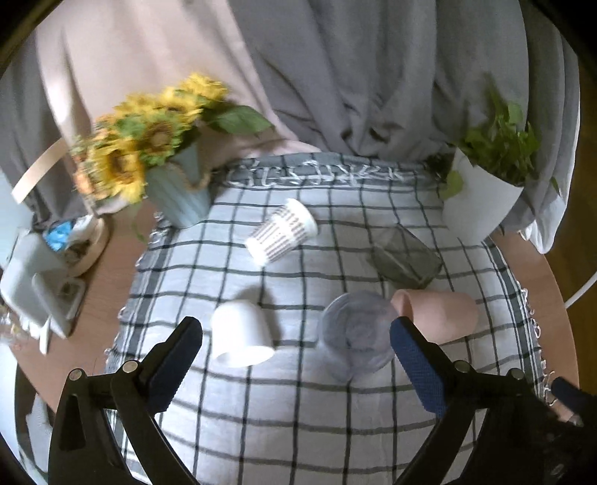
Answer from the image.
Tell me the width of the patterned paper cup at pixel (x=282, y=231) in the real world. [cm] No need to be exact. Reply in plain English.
To grasp the patterned paper cup at pixel (x=282, y=231), the gripper must open about 6 centimetres.
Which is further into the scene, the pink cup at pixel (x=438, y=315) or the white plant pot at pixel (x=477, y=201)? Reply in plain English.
Of the two, the pink cup at pixel (x=438, y=315) and the white plant pot at pixel (x=477, y=201), the farther is the white plant pot.
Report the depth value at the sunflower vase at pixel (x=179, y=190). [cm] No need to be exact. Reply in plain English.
The sunflower vase at pixel (x=179, y=190) lies at roughly 34 centimetres from the camera.
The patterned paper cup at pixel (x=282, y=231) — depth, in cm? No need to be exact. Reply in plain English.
From the lens, the patterned paper cup at pixel (x=282, y=231) is about 32 centimetres away.
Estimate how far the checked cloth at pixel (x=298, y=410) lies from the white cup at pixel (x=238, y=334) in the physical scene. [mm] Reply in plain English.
The distance from the white cup at pixel (x=238, y=334) to the checked cloth at pixel (x=298, y=410) is 115 millimetres.
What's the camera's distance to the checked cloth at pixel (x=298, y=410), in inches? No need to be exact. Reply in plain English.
The checked cloth at pixel (x=298, y=410) lies at roughly 9 inches from the camera.
